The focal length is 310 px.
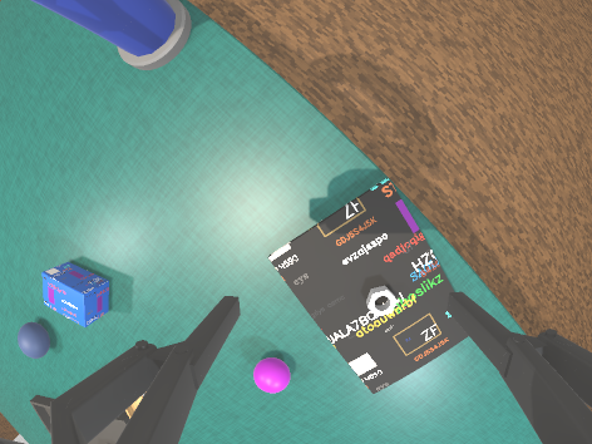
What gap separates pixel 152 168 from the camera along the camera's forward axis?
315mm

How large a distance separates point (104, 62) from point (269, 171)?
25.6 centimetres

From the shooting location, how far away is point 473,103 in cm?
104.6

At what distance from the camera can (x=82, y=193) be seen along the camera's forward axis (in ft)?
1.073

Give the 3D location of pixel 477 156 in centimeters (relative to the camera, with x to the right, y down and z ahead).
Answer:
(71.6, -26.3, 107.7)

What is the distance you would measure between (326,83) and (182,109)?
91.2 centimetres

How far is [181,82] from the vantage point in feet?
0.979

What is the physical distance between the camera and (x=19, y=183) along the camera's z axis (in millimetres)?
336

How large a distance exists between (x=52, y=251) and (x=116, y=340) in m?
0.152

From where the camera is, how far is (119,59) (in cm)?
29.9

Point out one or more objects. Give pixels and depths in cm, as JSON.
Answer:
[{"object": "ball", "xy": [271, 375], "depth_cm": 29.9}, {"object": "nut", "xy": [385, 305], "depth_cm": 29.8}, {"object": "box", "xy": [75, 292], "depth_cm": 28.9}, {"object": "book", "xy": [360, 265], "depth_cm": 29.9}]

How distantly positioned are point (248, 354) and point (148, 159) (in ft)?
0.804

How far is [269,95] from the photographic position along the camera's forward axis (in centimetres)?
29.4

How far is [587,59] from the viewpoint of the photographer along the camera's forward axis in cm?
93.1

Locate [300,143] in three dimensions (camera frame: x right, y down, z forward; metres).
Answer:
(0.004, -0.076, 0.299)
